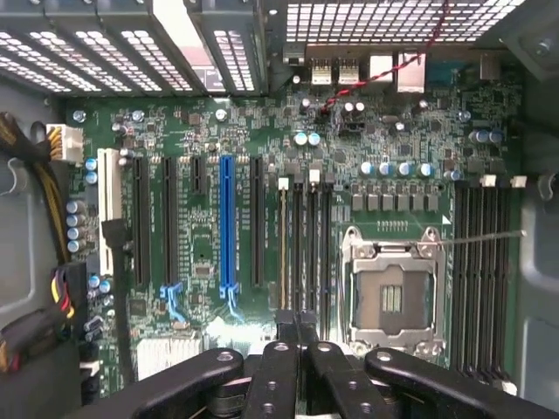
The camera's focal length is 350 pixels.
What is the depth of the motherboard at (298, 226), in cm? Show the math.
True span ≈ 31.8 cm
Endpoints: (69, 246), (517, 208)
Span in pixels = √((517 - 69)² + (246 - 208)²) = 450 px
Distance = focal length × true span / span in pixels = 350 × 31.8 / 450 = 24.7 cm
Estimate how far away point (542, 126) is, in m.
0.23
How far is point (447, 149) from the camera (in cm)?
24.1
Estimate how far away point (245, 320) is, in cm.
24.8
